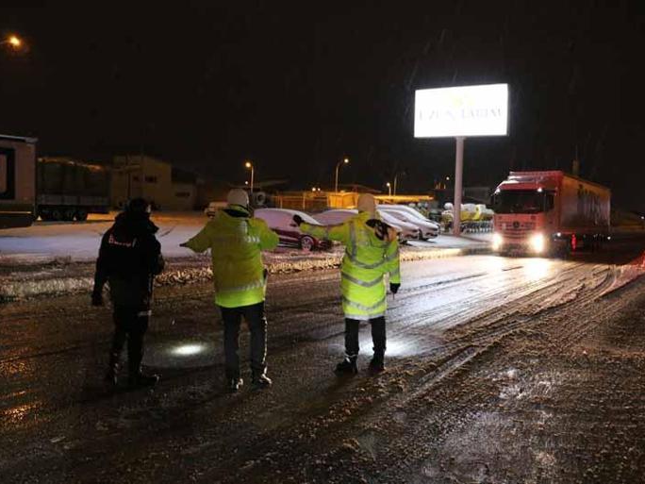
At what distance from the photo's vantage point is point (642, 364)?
23.2 ft

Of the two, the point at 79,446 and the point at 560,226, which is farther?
the point at 560,226

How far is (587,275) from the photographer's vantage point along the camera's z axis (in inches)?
663

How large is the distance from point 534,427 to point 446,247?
22.3 metres

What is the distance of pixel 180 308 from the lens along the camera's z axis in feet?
33.8

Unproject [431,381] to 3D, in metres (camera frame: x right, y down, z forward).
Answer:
(1.10, 1.41, 6.19)

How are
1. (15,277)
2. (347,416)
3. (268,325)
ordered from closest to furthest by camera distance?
(347,416) → (268,325) → (15,277)

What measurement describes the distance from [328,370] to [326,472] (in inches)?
100

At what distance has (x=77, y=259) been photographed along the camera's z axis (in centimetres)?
1513

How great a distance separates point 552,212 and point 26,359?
22.2m

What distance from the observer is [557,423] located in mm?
5073

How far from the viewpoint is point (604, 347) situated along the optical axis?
25.8 feet

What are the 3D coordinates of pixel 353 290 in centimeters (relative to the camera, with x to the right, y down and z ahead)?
(31, 49, 628)

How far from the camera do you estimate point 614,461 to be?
14.1 feet

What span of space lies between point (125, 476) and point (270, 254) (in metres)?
16.0

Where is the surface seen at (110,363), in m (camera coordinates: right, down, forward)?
(-2.02, 1.16, 5.89)

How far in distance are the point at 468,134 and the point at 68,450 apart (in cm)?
3507

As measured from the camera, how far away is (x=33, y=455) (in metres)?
4.21

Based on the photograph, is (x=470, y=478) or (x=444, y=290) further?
(x=444, y=290)

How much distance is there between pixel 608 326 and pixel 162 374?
22.0ft

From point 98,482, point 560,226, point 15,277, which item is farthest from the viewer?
point 560,226

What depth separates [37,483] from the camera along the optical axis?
379 centimetres
